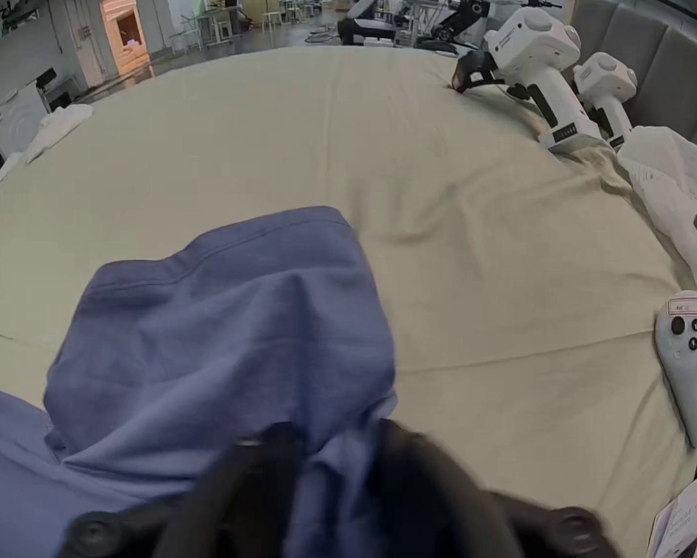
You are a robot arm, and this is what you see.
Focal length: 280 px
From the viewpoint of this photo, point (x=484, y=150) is 24 centimetres away.
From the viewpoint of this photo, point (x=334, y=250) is 15 centimetres away.
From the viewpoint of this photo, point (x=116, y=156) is 25 centimetres away.
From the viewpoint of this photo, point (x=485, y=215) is 18 centimetres away.
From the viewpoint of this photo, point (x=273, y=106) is 28 centimetres away.
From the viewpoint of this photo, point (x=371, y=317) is 13 centimetres away.
